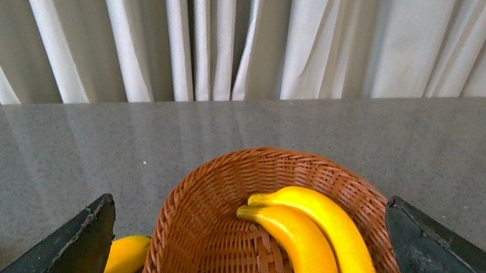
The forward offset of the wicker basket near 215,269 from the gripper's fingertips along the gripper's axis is 5.7 in.
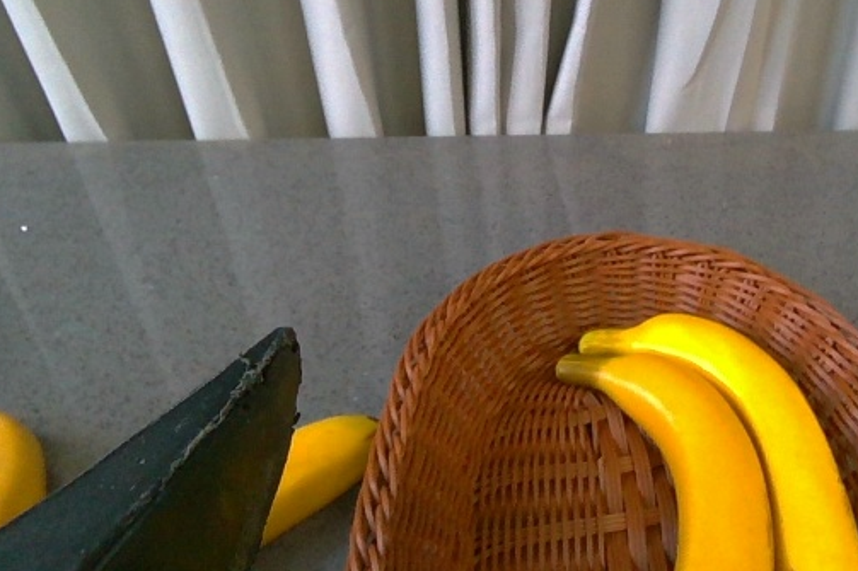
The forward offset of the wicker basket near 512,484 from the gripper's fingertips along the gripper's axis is 5.7 in.
